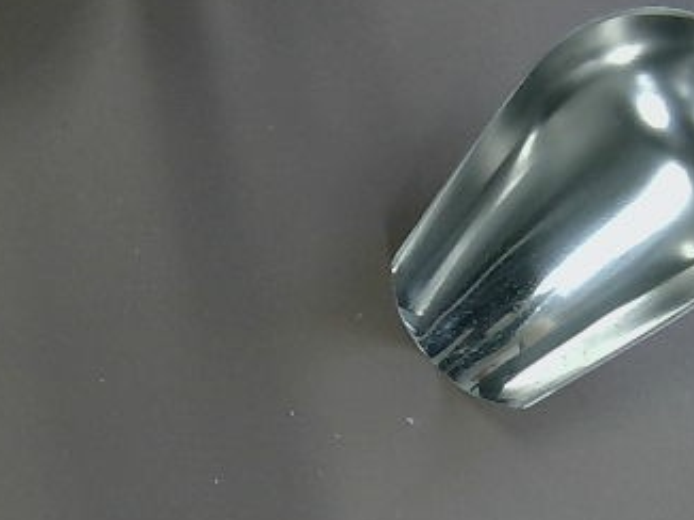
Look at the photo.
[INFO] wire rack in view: No.
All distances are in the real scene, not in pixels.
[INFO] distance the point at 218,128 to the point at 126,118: 0.035 m.
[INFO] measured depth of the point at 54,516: 0.366 m.
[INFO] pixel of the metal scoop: 605,209
